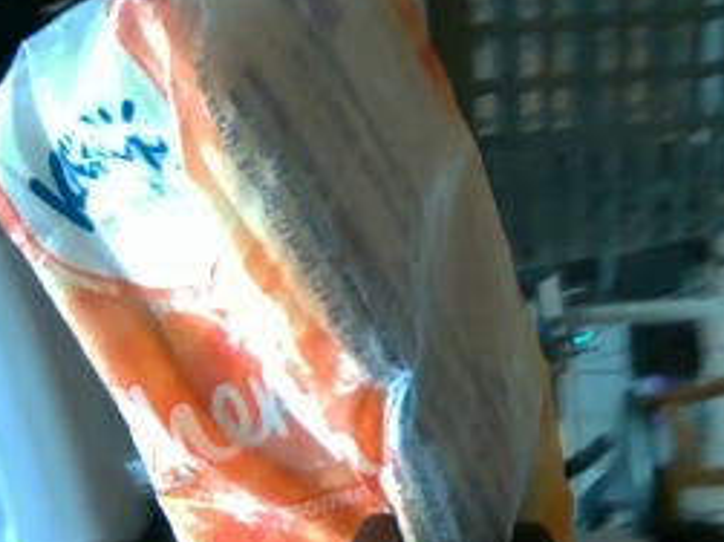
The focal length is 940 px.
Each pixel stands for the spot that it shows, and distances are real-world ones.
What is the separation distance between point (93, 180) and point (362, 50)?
0.099ft

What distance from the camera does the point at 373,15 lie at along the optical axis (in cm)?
9.5

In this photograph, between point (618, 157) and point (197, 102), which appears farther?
point (618, 157)

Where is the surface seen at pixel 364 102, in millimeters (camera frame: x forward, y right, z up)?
(92, 1, 17)

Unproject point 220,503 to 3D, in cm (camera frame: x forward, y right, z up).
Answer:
(11.3, -1.6, -2.7)

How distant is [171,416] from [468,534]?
4.0 centimetres

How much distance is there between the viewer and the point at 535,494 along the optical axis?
0.098 meters

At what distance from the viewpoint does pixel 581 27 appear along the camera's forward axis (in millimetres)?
531

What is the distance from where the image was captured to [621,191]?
59.1cm

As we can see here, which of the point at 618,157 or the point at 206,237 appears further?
the point at 618,157

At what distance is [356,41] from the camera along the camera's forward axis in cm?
9.2

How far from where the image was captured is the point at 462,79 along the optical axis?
0.543 m

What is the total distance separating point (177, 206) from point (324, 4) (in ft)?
0.079

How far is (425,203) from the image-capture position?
3.74 inches

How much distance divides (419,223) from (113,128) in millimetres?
31

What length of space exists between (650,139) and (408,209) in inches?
20.39

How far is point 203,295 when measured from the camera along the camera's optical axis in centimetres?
9.9

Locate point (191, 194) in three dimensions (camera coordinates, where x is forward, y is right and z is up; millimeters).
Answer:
(91, -16, 7)

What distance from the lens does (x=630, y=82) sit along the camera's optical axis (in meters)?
0.550

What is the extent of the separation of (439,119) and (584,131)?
0.490m
